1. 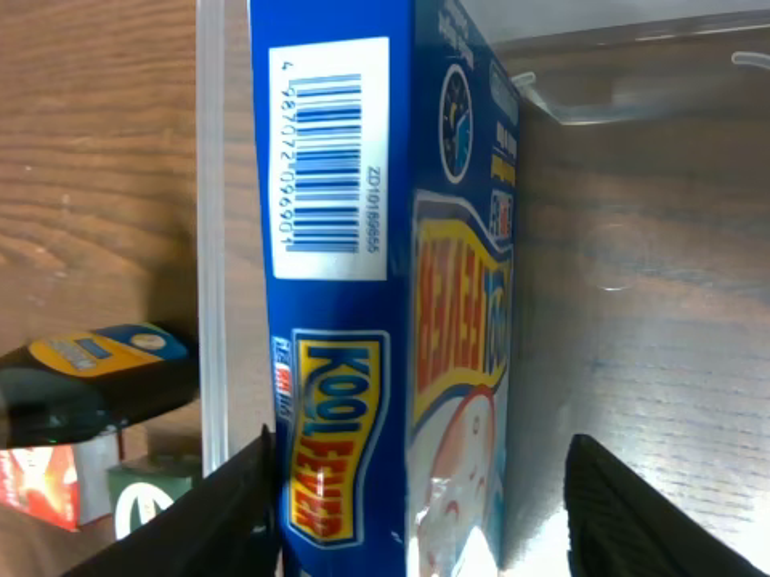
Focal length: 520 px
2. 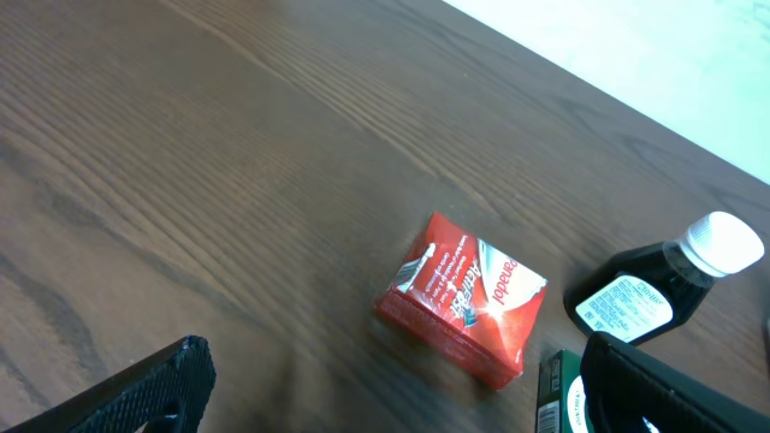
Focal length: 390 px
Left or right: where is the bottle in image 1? Left
